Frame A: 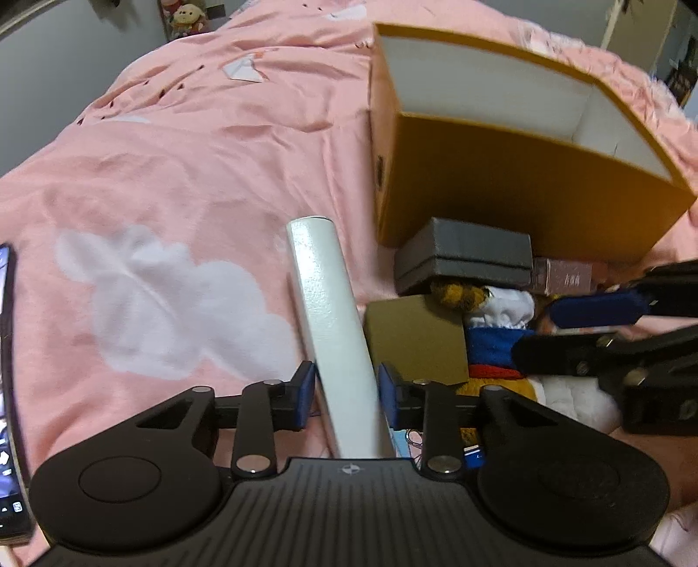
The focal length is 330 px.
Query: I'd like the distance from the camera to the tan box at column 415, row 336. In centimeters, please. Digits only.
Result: 19.2
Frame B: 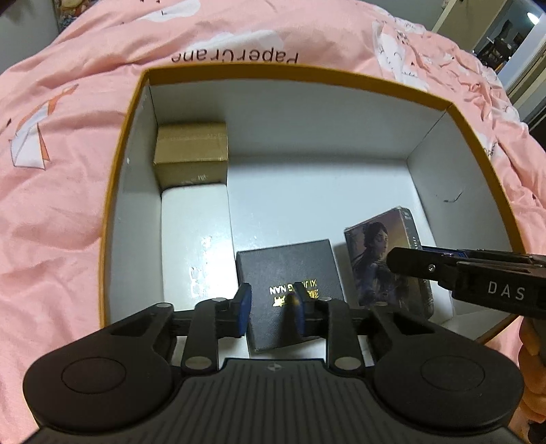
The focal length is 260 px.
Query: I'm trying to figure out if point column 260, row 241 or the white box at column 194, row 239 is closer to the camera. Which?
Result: white box at column 194, row 239
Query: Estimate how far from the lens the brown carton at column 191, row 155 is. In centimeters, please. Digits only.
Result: 18.0
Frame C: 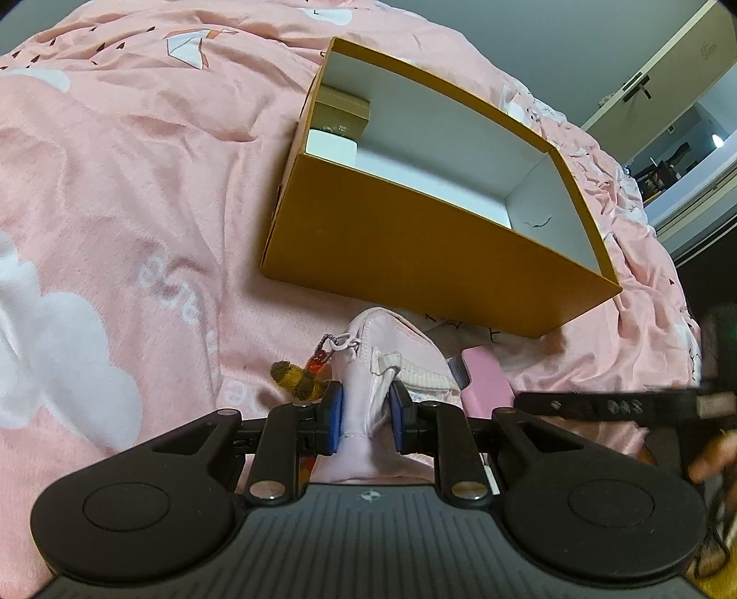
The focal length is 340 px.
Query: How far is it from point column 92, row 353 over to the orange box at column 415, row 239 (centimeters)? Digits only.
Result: 19.2
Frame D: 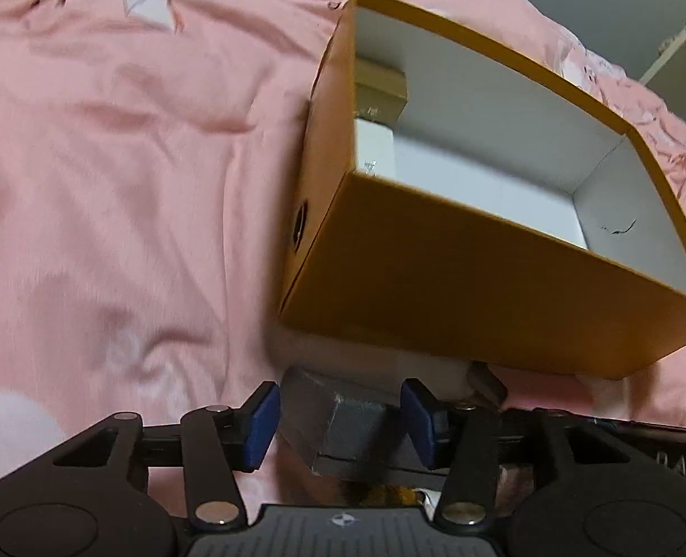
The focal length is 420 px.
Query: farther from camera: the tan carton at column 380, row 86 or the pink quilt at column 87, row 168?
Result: tan carton
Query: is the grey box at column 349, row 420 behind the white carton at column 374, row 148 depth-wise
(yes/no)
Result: No.
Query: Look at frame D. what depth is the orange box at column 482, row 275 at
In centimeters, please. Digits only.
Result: 17.7
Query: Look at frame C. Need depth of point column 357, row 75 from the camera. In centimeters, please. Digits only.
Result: 29.0
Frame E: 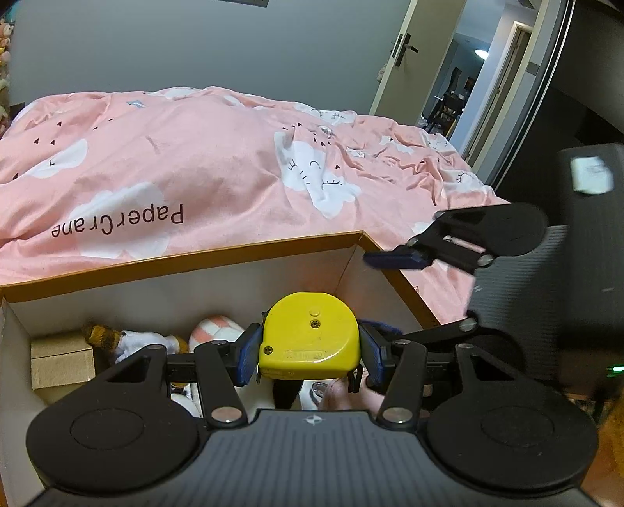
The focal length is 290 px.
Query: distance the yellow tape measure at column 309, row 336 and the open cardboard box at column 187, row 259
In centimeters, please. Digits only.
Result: 9.5
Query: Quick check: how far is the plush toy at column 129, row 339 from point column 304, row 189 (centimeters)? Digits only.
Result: 35.1
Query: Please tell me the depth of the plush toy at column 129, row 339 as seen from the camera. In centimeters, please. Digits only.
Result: 17.2
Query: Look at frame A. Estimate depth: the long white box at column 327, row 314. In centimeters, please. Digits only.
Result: 14.9
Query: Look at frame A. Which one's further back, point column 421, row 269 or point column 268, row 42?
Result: point column 268, row 42
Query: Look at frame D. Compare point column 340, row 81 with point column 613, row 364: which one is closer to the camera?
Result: point column 340, row 81
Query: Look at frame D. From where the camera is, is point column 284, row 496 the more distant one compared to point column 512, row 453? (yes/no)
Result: Yes.
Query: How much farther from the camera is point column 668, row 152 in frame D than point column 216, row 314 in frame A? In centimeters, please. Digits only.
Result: 53.3
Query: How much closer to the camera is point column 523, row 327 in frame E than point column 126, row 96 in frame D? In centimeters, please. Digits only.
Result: 10.3
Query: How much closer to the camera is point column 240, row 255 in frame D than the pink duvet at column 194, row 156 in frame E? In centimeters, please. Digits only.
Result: 9.8
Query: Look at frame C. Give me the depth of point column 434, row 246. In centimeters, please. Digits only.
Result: 21.5
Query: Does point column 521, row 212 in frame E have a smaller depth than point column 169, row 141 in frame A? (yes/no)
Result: Yes.
